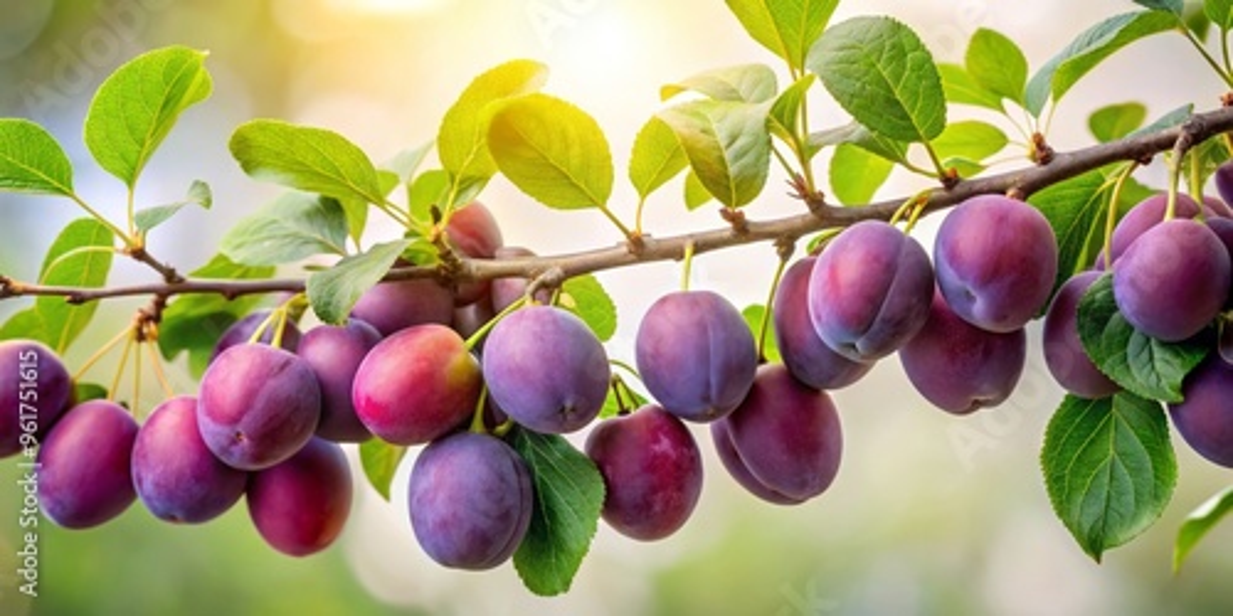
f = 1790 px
What distance separates the reddish plum at (869, 291) from the green leaf at (1108, 469)?
1: 8.4 in
2: 4.6 in
2
What's the camera's distance to the green leaf at (1108, 469)?
1: 11.2 in
2: 24.2 in
3: 52.6 in
2
How far off is pixel (376, 397) from the plum stem at (770, 304)?
1: 3.3 in
2: 5.8 in
3: 10.2 in
2
Where along the depth axis is the plum stem at (770, 304), counting from the camera?
1: 51.2 in
2: 25.6 in
2
